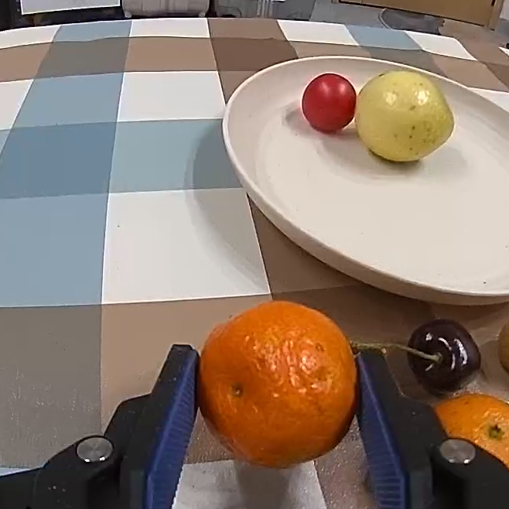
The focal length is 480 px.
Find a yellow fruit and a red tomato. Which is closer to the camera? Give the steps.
Yellow fruit: at (405, 115), depth ≈ 25.8 cm
Red tomato: at (329, 104), depth ≈ 28.9 cm
Compare the depths: 25.8 < 28.9
Closer: yellow fruit
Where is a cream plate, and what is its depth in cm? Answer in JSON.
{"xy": [443, 247], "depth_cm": 23.9}
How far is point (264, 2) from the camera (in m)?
1.592
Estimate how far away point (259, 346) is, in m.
0.106
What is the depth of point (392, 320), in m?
0.211
